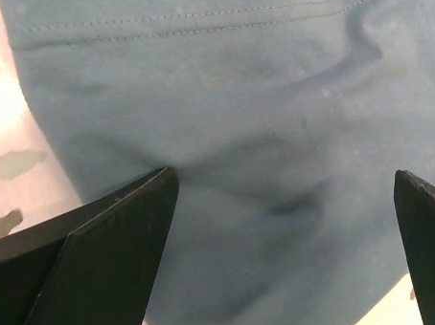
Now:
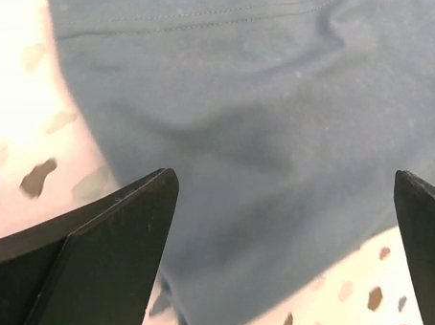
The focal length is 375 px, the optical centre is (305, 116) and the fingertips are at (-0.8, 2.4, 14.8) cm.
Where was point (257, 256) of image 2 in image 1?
[271, 313]
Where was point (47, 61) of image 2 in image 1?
[1, 81]
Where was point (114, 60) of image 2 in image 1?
[92, 76]
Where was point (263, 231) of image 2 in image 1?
[279, 283]
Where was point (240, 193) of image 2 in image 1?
[250, 240]
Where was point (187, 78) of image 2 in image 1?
[187, 98]
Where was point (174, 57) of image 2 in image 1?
[172, 71]
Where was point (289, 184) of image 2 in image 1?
[311, 224]
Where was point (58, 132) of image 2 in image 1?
[23, 176]
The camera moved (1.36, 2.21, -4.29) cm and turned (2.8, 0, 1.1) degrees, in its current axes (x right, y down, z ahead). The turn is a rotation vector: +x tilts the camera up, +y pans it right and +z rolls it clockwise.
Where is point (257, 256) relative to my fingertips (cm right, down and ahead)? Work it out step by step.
Same point in image 1: (271, 313)
Lens distortion: small
With the camera's turn undone = (271, 313) rotated by (-2.8, 0, -1.1) degrees = (274, 338)
Shift in y = 338 - 256 = 82 px
Pixels from centre = 338 - 116 = 222 px
Depth = (focal length · move down - pixels from centre · move ahead) / shift = (375 · 2.21 - 222 · (-4.29)) / 82 = (828.75 - (-952.38)) / 82 = 1781.13 / 82 = 21.7 cm
Right of the camera = (x - centre x) · depth / focal length = (257 - 305) · 21.7 / 375 = -2.8 cm
Down from the camera = (y - centre y) · depth / focal length = (256 - 116) · 21.7 / 375 = 8.1 cm
From the fingertips = (right, down, depth) - fingertips = (-2.8, 8.1, 21.7) - (-0.8, 2.4, 14.8) = (-2.0, 5.7, 6.9) cm
Between the fingers? no
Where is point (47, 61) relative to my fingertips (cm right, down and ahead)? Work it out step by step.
Same point in image 1: (1, 81)
Lens distortion: small
With the camera's turn undone = (1, 81) rotated by (-2.8, 0, -1.1) degrees = (1, 105)
Shift in x = 1 - 47 = -46 px
Pixels from centre = 1 - 305 = -304 px
Depth = (focal length · move right - pixels from centre · move ahead) / shift = (375 · 1.36 - (-304) · (-4.29)) / (-46) = (510 - 1304.16) / (-46) = -794.16 / (-46) = 17.3 cm
Right of the camera ≈ -12.1 cm
Down from the camera ≈ -2.6 cm
From the fingertips = (right, down, depth) - fingertips = (-12.1, -2.6, 17.3) - (-0.8, 2.4, 14.8) = (-11.3, -5.0, 2.5) cm
Between the fingers? no
